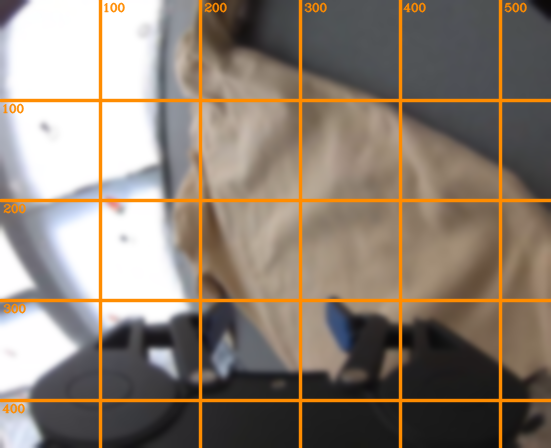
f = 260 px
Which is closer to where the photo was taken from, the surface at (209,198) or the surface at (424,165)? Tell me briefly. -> That's the surface at (424,165).
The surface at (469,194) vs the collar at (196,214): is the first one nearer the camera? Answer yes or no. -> yes
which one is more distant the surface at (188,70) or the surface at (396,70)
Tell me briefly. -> The surface at (188,70), I'd say.
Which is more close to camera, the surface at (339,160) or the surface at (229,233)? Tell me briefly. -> The surface at (339,160) is closer to the camera.
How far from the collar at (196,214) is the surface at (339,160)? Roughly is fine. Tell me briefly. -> Roughly 0.28 metres in a straight line.
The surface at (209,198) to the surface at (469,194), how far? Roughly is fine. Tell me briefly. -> roughly 0.34 metres
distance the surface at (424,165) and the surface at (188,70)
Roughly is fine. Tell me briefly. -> Best guess: 0.30 metres.
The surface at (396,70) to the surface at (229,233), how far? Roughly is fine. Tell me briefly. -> They're about 0.29 metres apart.
